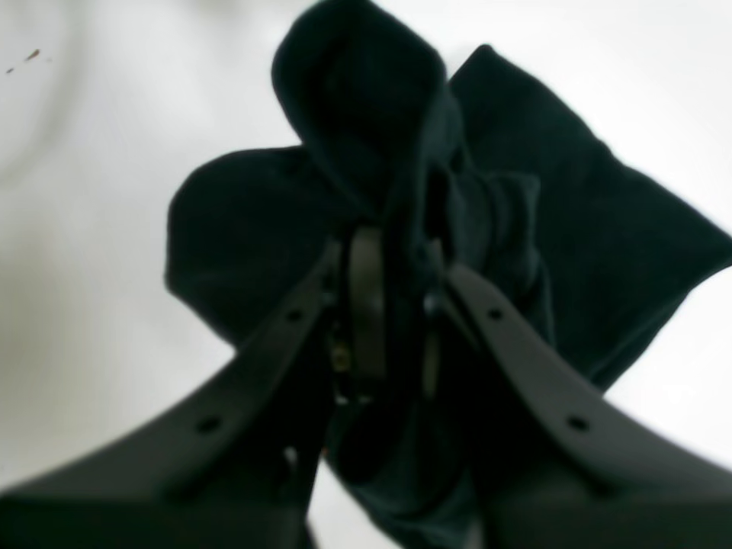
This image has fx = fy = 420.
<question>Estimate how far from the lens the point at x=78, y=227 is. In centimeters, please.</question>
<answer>24.4 centimeters</answer>
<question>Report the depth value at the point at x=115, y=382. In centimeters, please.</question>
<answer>22.6 centimeters</answer>
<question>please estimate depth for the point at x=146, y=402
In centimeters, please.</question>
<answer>22.3 centimeters</answer>
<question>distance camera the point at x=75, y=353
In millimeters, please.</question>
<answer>229 millimeters</answer>
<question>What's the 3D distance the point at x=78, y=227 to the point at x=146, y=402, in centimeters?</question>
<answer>10.6 centimeters</answer>
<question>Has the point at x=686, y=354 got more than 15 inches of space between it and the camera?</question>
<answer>no</answer>
